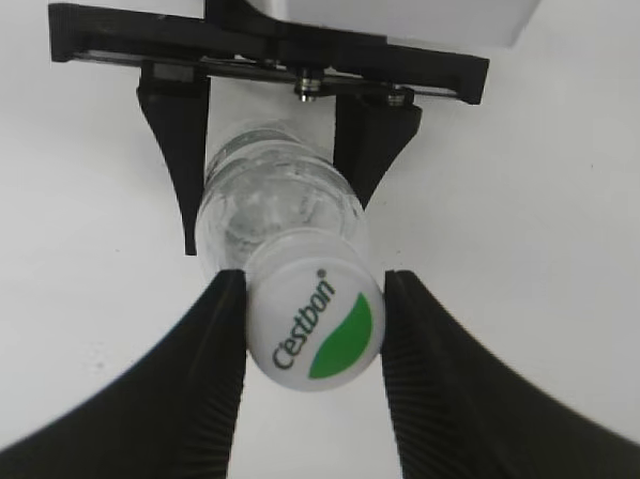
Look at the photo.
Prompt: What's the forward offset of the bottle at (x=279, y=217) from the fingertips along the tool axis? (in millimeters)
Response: 38 mm

